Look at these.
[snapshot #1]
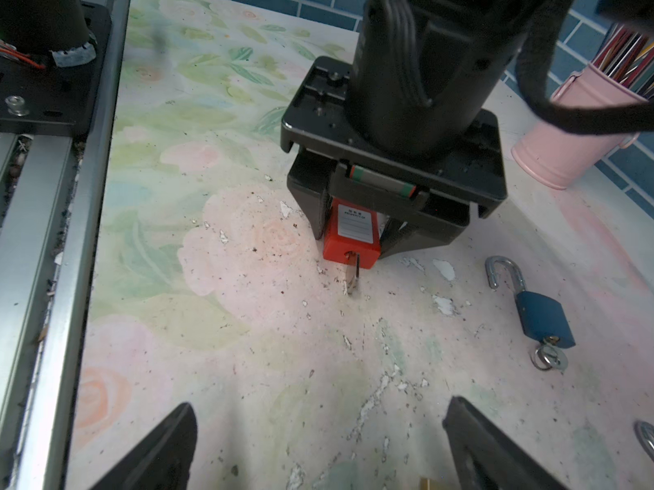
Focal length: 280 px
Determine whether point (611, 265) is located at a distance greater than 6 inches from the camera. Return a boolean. True
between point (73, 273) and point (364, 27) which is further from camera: point (73, 273)
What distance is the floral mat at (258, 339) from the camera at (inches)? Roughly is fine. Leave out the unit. 6
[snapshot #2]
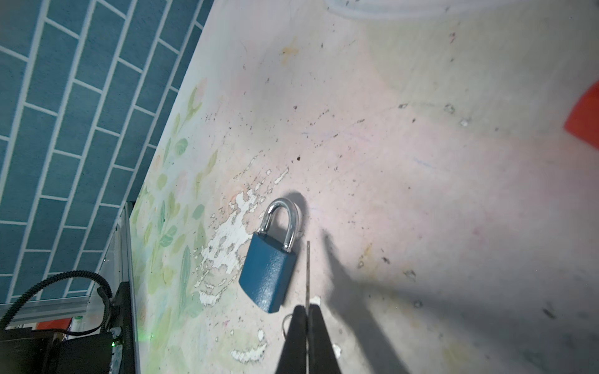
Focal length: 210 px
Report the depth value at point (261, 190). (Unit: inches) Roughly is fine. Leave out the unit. 7
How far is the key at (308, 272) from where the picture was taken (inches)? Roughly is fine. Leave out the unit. 4
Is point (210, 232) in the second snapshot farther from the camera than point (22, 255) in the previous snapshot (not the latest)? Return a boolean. True
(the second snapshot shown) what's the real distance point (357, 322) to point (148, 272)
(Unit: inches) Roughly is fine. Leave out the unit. 13
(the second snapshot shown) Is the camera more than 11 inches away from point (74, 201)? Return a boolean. True
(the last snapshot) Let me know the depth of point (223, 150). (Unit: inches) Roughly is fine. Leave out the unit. 9
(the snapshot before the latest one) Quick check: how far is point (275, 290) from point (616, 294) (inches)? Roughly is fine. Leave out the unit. 14
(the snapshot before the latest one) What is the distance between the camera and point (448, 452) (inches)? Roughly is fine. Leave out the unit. 6
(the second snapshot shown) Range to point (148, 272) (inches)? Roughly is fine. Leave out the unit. 12
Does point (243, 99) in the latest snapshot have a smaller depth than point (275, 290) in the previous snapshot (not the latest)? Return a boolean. False
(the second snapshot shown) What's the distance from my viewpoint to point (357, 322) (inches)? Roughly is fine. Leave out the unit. 4
